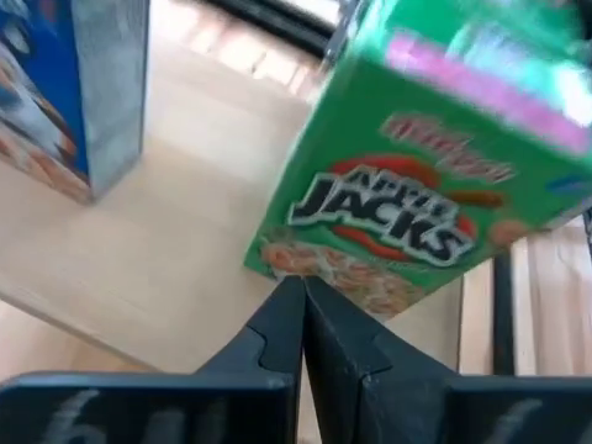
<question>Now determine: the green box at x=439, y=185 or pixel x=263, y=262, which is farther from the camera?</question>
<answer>pixel x=263, y=262</answer>
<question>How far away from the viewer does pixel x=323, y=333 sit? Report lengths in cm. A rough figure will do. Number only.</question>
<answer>8</answer>
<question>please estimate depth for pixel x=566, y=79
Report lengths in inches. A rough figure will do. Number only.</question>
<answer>5</answer>
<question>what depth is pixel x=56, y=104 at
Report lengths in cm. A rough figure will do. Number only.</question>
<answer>14</answer>
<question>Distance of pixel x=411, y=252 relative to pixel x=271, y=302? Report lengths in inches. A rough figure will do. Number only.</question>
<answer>3</answer>
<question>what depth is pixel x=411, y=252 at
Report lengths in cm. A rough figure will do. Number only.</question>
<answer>15</answer>
